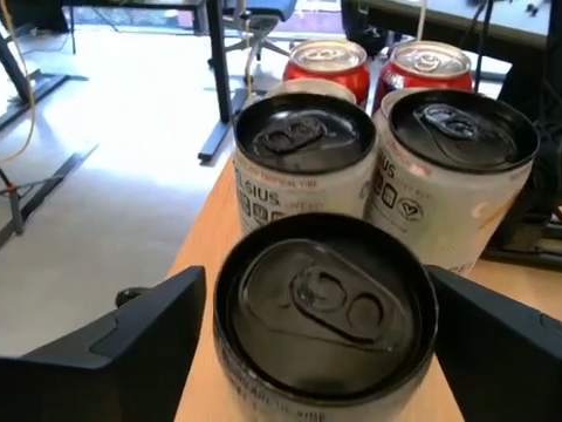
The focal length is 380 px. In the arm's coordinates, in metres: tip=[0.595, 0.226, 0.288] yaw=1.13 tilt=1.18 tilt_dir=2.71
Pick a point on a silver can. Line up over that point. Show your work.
Silver can: pixel (323, 311)
Going straight down, the gripper lands at: (307, 281)
Offset right in the picture ≈ 0.002 m
Offset up in the picture ≈ -0.018 m
Picture right, in the arm's axes = (cos(yaw), sin(yaw)) = (cos(1.13), sin(1.13)) = (0.427, 0.904)
Picture up, in the arm's axes = (-sin(yaw), cos(yaw)) = (-0.904, 0.427)
Move = offset right × picture right + offset up × picture up = 0.002 × (0.427, 0.904) + (-0.018) × (-0.904, 0.427) = (0.017, -0.006) m
Target = tip + move = (0.595, 0.226) + (0.017, -0.006) = (0.612, 0.220) m
Distance to move = √(0.017² + (-0.006)²) = 0.018 m
Lined up to begin with (within 0.02 m)? 0.018 < 0.02, so yes
